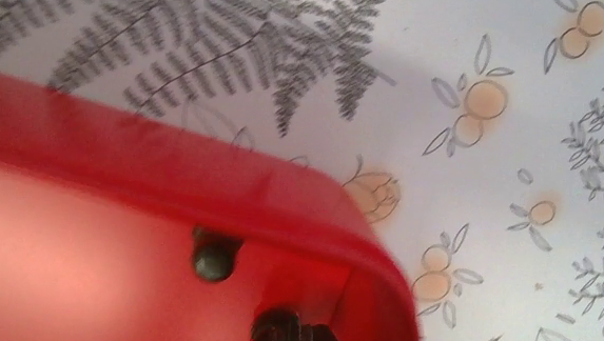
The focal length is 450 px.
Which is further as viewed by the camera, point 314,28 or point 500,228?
point 500,228

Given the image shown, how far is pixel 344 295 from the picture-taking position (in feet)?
0.459

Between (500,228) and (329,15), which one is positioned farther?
(500,228)

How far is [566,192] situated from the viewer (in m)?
0.145

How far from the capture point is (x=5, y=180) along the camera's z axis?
124mm

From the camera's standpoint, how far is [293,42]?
0.409 feet

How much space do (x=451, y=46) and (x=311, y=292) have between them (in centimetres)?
8.3

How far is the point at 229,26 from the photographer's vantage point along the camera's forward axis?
0.122m

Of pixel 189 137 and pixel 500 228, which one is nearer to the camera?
pixel 189 137

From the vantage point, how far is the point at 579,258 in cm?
15.2

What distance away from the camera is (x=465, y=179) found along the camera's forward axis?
14.0 cm

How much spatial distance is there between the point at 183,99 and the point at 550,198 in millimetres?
117

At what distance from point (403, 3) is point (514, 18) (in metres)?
0.033

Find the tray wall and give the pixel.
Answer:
(158, 161)

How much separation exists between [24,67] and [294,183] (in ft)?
0.256

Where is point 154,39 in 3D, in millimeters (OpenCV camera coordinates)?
(-39, -35, 121)

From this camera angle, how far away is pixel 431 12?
12.7cm

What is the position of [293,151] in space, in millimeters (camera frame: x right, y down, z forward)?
(-3, -6, 132)
